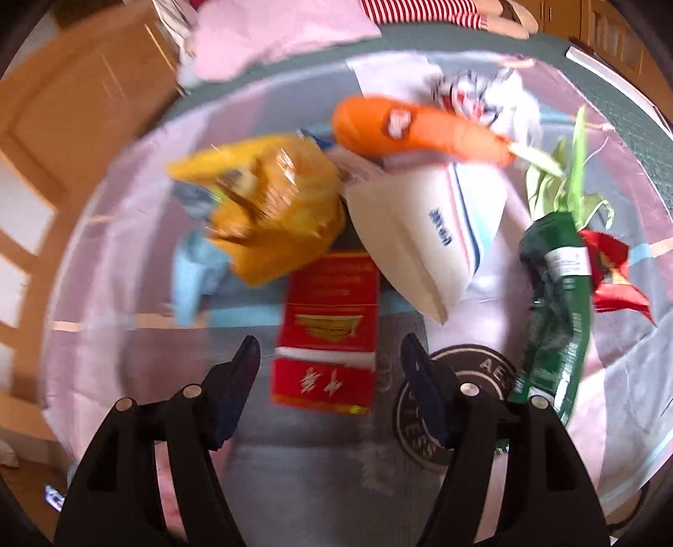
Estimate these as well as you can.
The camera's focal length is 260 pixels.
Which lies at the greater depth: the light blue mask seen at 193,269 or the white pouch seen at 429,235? light blue mask
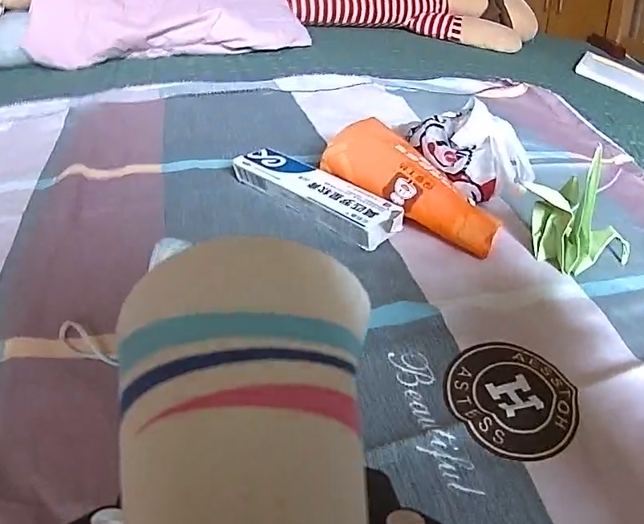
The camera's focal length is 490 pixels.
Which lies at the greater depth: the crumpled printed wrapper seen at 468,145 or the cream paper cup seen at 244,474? crumpled printed wrapper
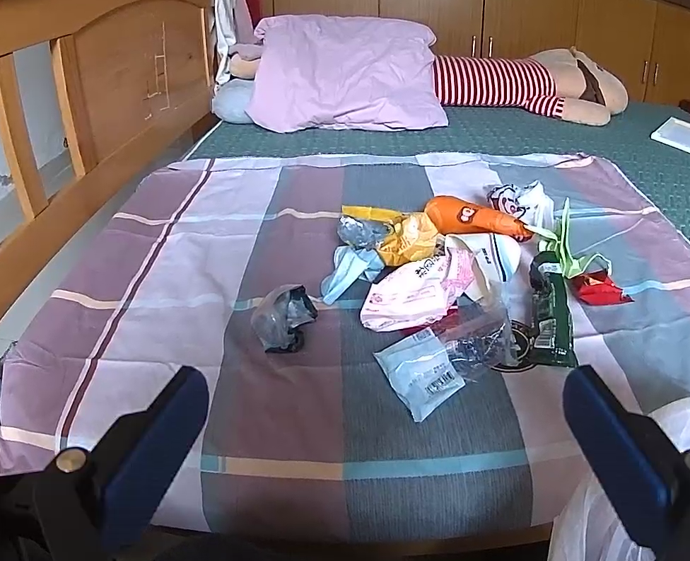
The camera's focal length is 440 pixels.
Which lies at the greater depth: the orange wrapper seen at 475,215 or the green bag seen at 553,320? orange wrapper
